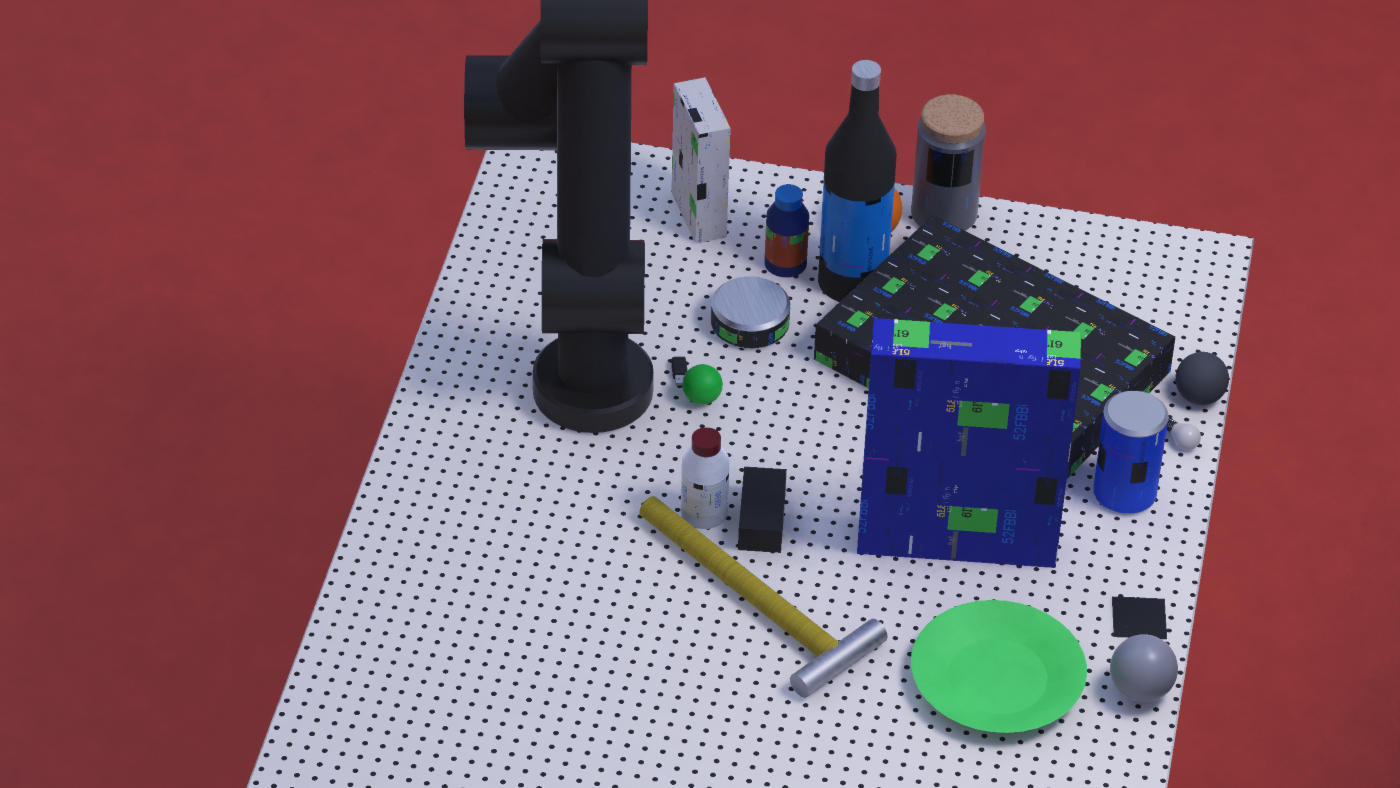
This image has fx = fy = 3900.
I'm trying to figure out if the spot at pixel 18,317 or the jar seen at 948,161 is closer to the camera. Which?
The nearer one is the jar seen at 948,161.
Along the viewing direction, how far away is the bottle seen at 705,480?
Depth: 3.95 metres.
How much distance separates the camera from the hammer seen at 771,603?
Approximately 3.90 metres.
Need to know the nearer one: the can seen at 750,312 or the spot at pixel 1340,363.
The can seen at 750,312 is the nearer one.
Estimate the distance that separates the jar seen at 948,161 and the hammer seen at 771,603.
I get 0.61 metres.
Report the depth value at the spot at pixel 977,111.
Estimated at 4.25 metres.
